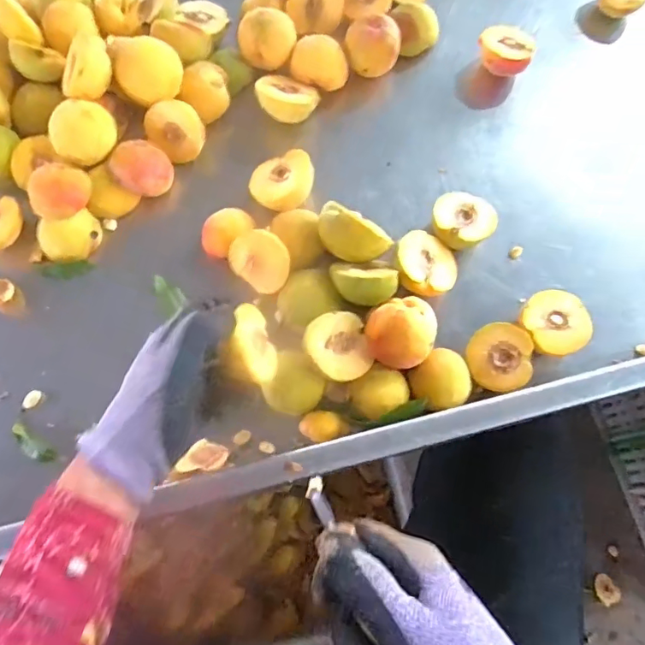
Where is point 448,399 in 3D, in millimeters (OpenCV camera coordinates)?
(104, 64, 425)

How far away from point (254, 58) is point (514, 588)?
0.796 m

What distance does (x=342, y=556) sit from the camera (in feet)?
0.899

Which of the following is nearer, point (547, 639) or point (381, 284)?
point (381, 284)

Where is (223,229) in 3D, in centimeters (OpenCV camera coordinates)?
(-9.0, -8.5, 47.2)

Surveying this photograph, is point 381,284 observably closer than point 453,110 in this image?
Yes

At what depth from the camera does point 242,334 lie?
1.188ft

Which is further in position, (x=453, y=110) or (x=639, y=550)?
(x=639, y=550)

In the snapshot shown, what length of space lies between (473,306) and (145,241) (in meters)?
0.322

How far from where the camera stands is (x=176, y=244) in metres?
0.505

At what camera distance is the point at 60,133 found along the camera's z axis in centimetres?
47.3

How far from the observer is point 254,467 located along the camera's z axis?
385 millimetres

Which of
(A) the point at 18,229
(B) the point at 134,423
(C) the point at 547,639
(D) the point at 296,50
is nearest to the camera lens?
(B) the point at 134,423

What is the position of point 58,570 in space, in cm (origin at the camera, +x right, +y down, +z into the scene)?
(-14.4, 13.5, 28.2)

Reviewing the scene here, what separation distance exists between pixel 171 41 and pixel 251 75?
8.4cm

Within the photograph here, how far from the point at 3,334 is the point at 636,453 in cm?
83.7

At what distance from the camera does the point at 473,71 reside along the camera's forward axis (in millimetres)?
575

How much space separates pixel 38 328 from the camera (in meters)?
0.475

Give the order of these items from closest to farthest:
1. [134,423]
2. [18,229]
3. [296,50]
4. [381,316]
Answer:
1. [134,423]
2. [381,316]
3. [18,229]
4. [296,50]

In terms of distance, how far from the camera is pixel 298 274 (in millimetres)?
468

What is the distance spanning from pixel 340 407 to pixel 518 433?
0.487 m

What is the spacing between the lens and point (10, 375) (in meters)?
0.458

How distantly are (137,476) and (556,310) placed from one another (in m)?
0.359
